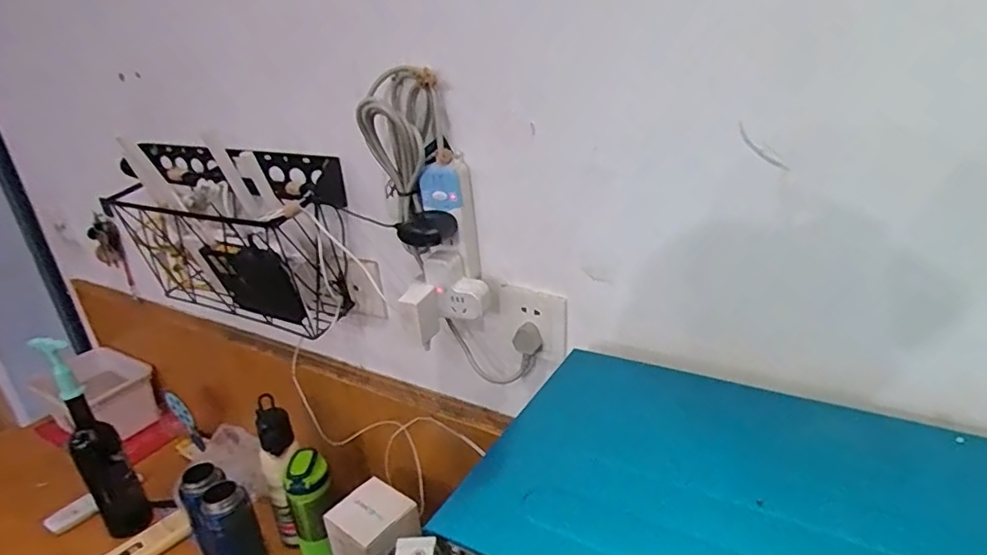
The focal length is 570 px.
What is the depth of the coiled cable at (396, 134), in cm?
65.3
